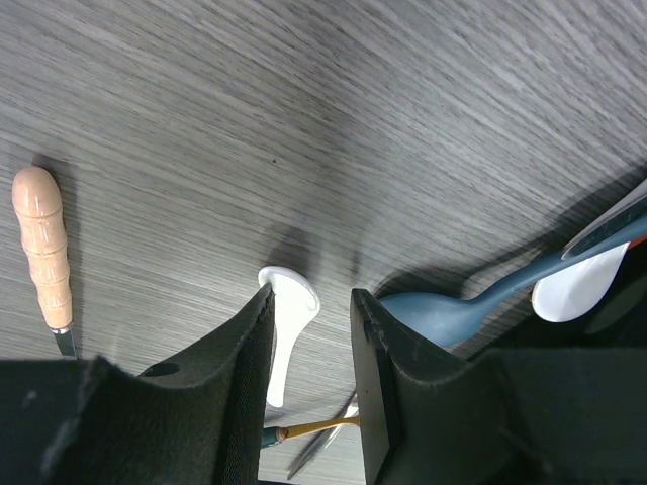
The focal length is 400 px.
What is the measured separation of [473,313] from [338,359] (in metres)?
0.076

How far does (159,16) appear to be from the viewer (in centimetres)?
8.8

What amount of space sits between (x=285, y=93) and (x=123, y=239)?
77 mm

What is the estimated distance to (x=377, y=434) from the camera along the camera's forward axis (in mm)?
82

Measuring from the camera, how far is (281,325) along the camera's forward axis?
170 mm

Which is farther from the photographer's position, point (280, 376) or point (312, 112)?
point (280, 376)

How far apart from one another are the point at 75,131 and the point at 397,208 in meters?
0.096

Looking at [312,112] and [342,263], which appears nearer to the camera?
[312,112]

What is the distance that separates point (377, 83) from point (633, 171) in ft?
0.286

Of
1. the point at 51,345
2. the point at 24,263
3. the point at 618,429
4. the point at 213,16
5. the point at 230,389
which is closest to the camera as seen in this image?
the point at 618,429

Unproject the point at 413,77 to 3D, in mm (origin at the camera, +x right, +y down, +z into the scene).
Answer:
(23, -42, 99)

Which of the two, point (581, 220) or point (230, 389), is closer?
point (230, 389)

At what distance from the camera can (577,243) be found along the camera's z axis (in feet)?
0.416

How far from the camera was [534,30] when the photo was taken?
3.64 inches

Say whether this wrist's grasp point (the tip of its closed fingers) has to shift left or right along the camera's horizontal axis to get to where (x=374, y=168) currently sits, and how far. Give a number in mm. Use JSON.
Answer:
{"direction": "right", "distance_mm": 18}

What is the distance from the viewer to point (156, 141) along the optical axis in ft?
0.358

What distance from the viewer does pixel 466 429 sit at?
4.3cm

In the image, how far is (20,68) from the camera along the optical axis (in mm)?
94

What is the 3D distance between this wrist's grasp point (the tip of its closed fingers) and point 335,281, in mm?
10

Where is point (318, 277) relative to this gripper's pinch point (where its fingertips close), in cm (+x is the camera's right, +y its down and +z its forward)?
(0.1, -0.6, 0.3)

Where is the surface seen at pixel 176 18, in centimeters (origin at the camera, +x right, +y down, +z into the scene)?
(-3.3, -5.1, 8.8)

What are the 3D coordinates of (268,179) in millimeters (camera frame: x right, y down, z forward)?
(-17, -20, 120)

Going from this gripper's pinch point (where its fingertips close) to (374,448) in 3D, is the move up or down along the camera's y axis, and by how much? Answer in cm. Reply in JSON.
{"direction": "down", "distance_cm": 2.6}

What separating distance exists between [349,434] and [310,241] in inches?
7.45

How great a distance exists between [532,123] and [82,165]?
0.128 m

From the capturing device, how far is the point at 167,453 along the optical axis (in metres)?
0.049

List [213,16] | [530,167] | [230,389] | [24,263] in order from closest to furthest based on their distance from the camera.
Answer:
[230,389] < [213,16] < [530,167] < [24,263]
